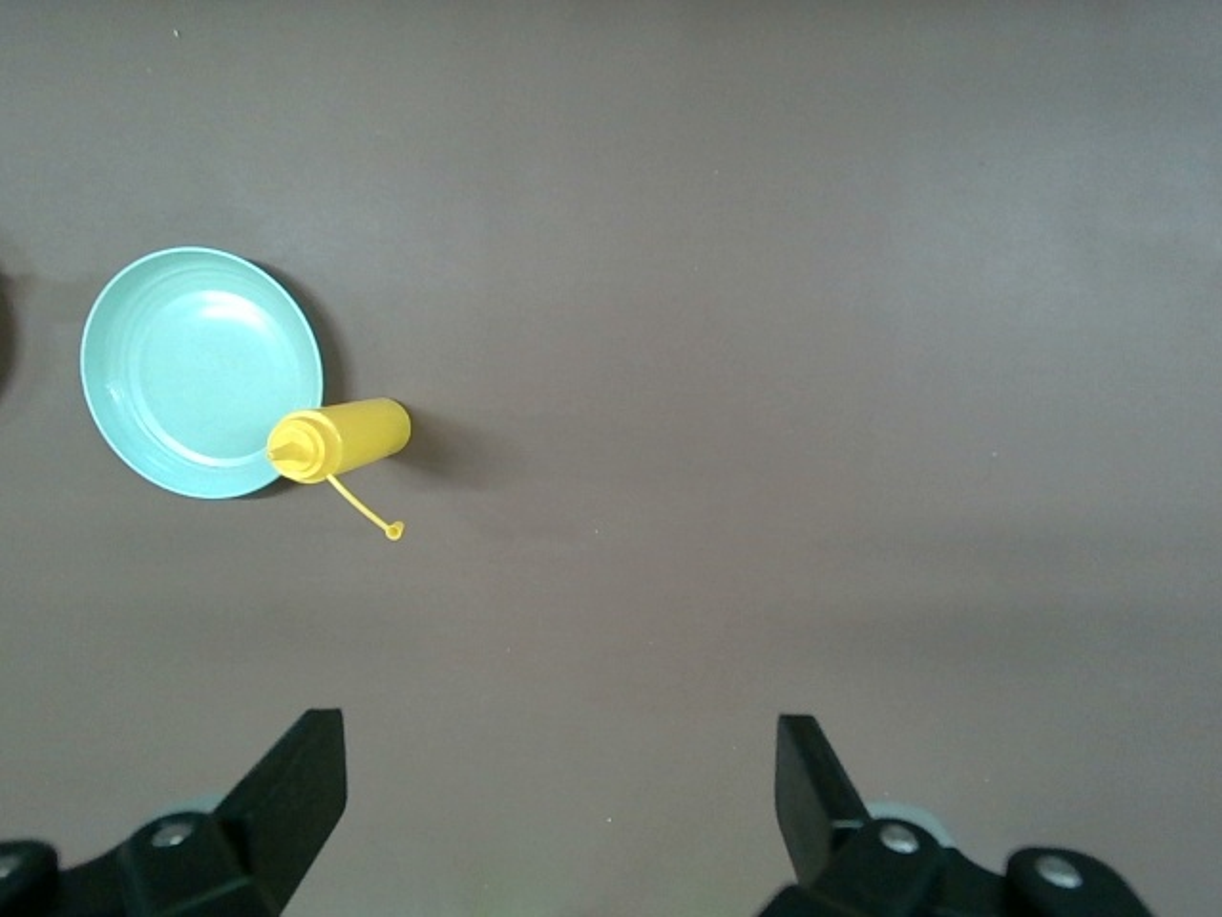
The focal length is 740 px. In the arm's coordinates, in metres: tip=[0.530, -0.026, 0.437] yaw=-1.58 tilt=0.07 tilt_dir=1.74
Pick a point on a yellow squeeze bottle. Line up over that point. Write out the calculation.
Yellow squeeze bottle: pixel (319, 444)
Where the gripper would land: (633, 465)
Gap right in the image ≈ -0.189 m
Gap up in the image ≈ 0.035 m
Image right, in the arm's axes = (cos(yaw), sin(yaw)) = (cos(-1.58), sin(-1.58)) = (-0.009, -1.000)
Image up, in the arm's axes = (-sin(yaw), cos(yaw)) = (1.000, -0.009)
Move = gap right · image right + gap up · image up = -0.189 · (-0.009, -1.000) + 0.035 · (1.000, -0.009) = (0.037, 0.189) m
Goal = tip + move = (0.530, -0.026) + (0.037, 0.189) = (0.567, 0.163) m
Distance to move = √(0.037² + 0.189²) = 0.193 m
Lined up before the move (within 0.02 m)? 0.193 ≥ 0.02, so no
